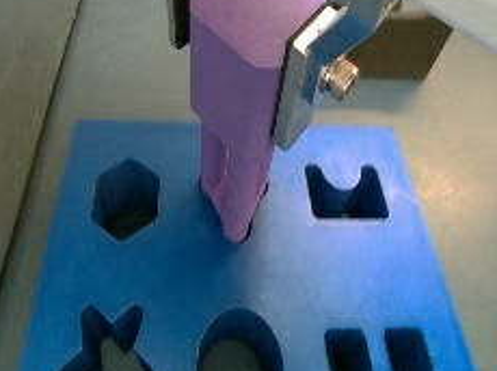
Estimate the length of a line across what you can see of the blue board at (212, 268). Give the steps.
True span ~ 22.6 cm
Opposite edges: (44, 268), (439, 268)
Span in the image = 439 - 44 = 395 px
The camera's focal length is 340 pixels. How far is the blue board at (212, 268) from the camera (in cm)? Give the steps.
Depth = focal length * true span / span in the image = 340 * 22.6 / 395 = 19.5 cm
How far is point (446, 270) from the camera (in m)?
0.251
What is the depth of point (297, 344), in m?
0.173
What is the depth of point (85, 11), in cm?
36.3
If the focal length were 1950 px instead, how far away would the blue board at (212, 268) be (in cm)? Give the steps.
Depth = focal length * true span / span in the image = 1950 * 22.6 / 395 = 111.6 cm
